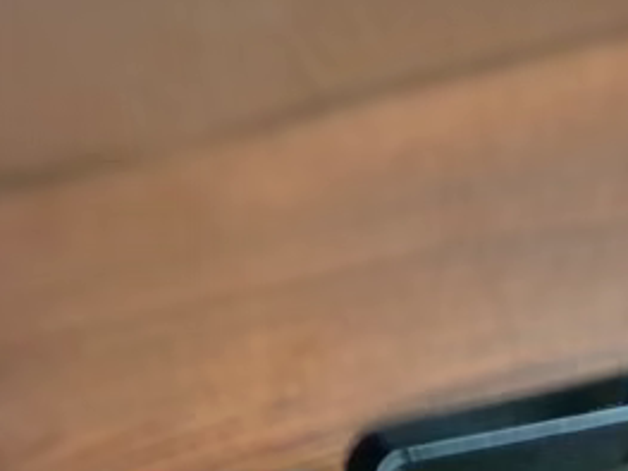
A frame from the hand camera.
**Question:** Please tell me the depth of the spot at 41,309 as seen from the camera.
**Answer:** Estimated at 65.4cm.

**Question:** For the log: distance between the spot at 41,309 and the spot at 225,111?
**Answer:** About 21.8cm apart.

**Question:** Range to the spot at 225,111?
**Answer:** Approximately 66.1cm.

**Question:** Find the depth of the spot at 46,371.
**Answer:** Looks like 61.6cm.

**Question:** Is the separation between the spot at 292,278 and the camera under 40cm?
**Answer:** nope

**Question:** how far the spot at 239,426 from the spot at 261,187
**Answer:** Approximately 20.1cm.

